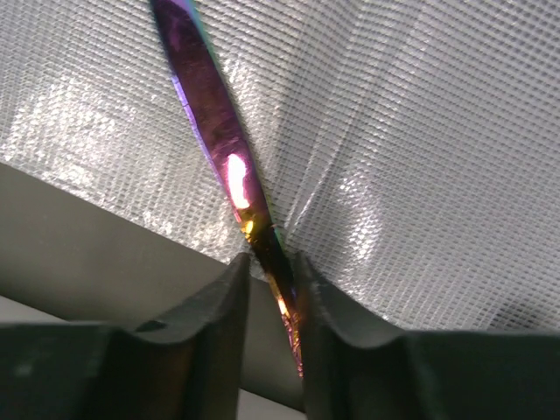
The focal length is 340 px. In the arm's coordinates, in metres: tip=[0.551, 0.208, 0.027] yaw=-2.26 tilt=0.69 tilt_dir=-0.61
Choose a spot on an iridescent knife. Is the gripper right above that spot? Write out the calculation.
Iridescent knife: pixel (201, 87)
Where the gripper would land: (271, 259)
Gap right in the picture ≈ -0.027 m
Gap up in the picture ≈ 0.071 m
Picture right, in the arm's axes = (cos(yaw), sin(yaw)) = (cos(-2.26), sin(-2.26)) = (-0.636, -0.772)
Picture up, in the arm's axes = (-sin(yaw), cos(yaw)) = (0.772, -0.636)
Move = gap right * picture right + gap up * picture up = -0.027 * (-0.636, -0.772) + 0.071 * (0.772, -0.636) = (0.072, -0.024) m
Goal = tip + move = (0.551, 0.208) + (0.072, -0.024) = (0.623, 0.184) m
Distance to move = sqrt(0.072^2 + (-0.024)^2) = 0.076 m
Lined up (within 0.02 m)? 0.076 >= 0.02, so no
